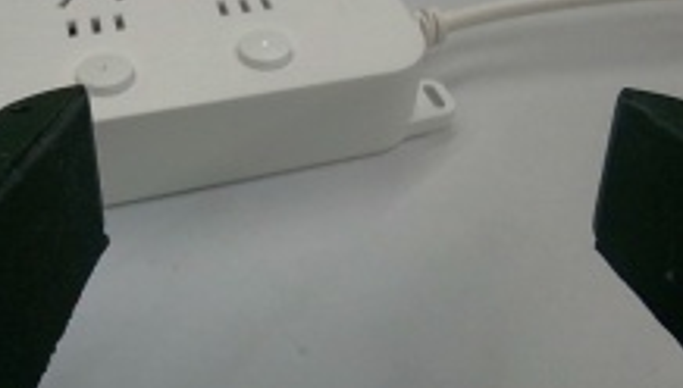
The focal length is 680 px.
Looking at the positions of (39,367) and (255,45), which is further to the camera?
(255,45)

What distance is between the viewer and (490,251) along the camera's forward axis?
0.184 metres

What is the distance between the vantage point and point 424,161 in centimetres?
20.4

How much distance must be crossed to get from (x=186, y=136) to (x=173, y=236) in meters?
0.027

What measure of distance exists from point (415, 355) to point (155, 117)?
0.084 meters

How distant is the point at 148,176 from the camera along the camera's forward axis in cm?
17.7

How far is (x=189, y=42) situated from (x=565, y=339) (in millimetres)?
123

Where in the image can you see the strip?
(29, 79)

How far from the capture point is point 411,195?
195 millimetres

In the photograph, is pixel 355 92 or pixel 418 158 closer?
pixel 355 92

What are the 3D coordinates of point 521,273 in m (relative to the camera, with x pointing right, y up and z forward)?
(0.046, -0.020, 0.180)

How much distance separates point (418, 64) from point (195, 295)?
0.085 m

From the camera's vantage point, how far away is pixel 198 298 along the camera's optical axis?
0.166 meters

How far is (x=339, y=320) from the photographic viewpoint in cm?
16.6

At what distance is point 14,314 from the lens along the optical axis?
79mm

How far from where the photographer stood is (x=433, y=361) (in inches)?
6.34

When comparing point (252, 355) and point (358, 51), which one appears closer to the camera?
point (252, 355)

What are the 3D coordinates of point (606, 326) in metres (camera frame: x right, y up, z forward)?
(0.064, -0.032, 0.172)
